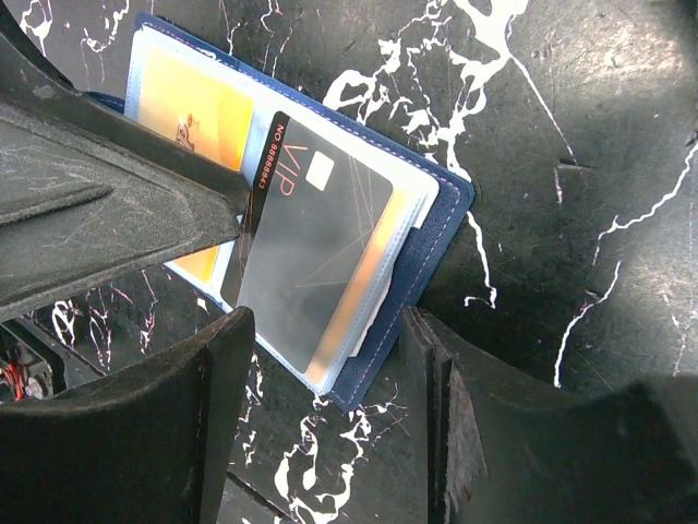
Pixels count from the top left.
Tell me if the orange card seen at column 202, row 109 is beyond 37 cm from the camera. True or false?

False

I'd like the distance from the camera to the navy card holder seen at column 431, row 234.

13.8 cm

From where the camera is, is the spot at column 560, row 319 the more distant one compared to the spot at column 206, row 406? True or false?

True

How far back from the lens is the spot at column 161, row 86?

17.3 cm

Answer this for the image: the spot at column 369, row 432 closer to the camera than the spot at column 35, row 283? True or false?

False

How far is the spot at column 430, row 344 from where the picture was taken?

10.6 cm

